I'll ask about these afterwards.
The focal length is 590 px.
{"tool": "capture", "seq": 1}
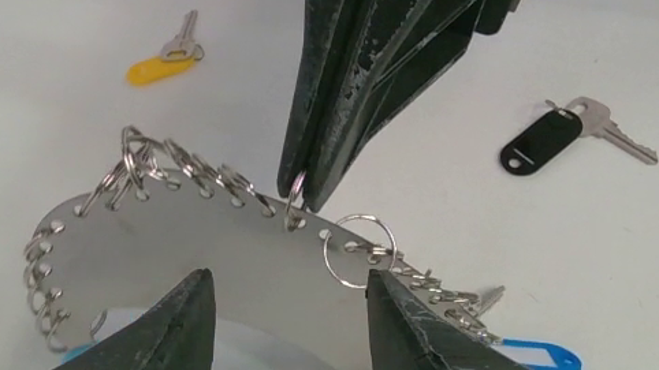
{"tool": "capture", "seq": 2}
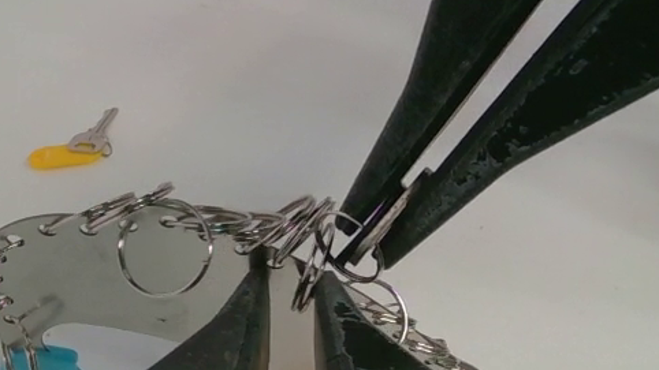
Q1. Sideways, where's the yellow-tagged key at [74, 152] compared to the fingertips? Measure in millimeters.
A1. 144mm to the left.

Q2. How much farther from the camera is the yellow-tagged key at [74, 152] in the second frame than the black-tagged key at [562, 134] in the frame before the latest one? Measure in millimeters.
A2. 81mm.

